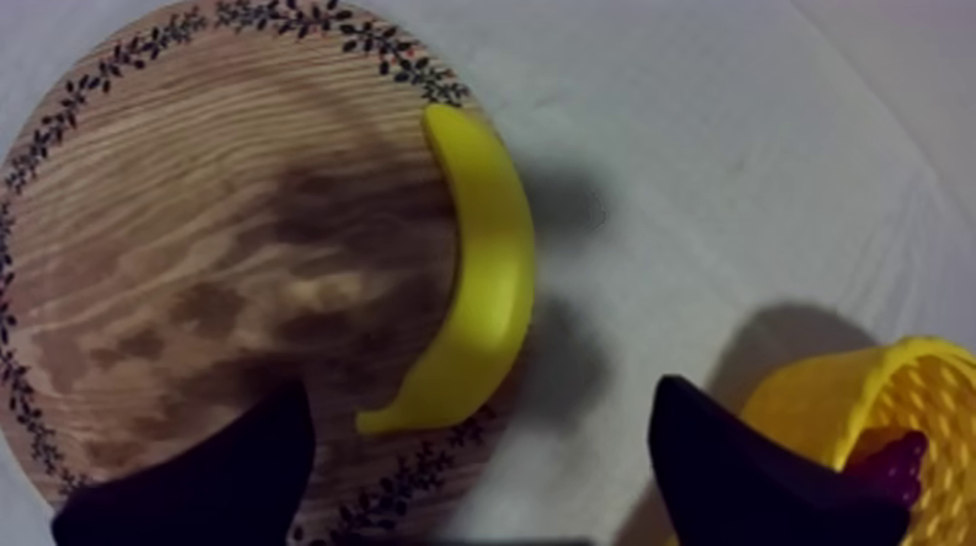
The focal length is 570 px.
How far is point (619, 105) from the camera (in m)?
0.283
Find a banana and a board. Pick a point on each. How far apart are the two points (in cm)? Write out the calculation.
Banana: at (478, 291), depth ≈ 22.4 cm
Board: at (175, 262), depth ≈ 23.8 cm
Difference in the image plane ≈ 14.8 cm
Depth difference = 23.8 - 22.4 = 1.4 cm
Straight-line distance = sqrt(difference in the image plane^2 + depth difference^2) = sqrt(14.8^2 + 1.4^2) = 14.9 cm
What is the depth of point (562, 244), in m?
0.271
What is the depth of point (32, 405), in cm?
21.0
